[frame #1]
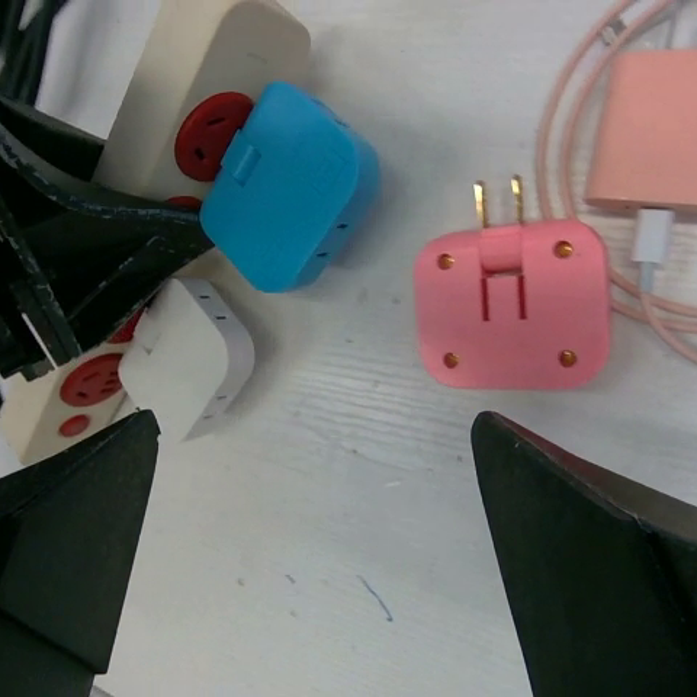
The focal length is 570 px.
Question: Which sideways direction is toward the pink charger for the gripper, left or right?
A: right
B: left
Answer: A: right

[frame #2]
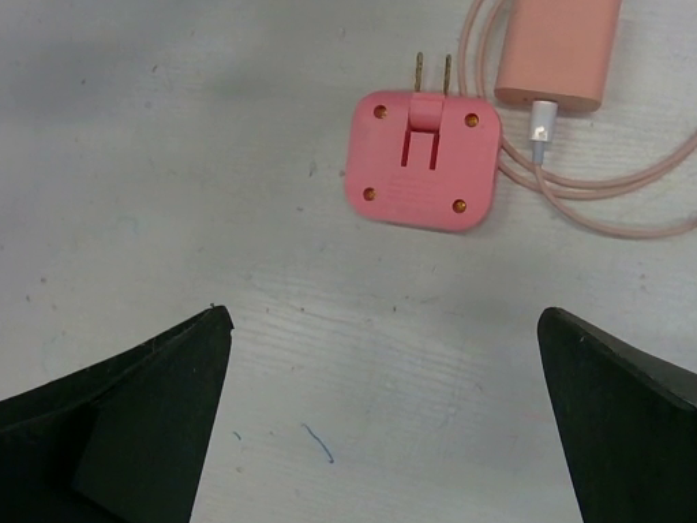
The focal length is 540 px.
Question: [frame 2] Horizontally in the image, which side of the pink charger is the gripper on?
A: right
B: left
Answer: B: left

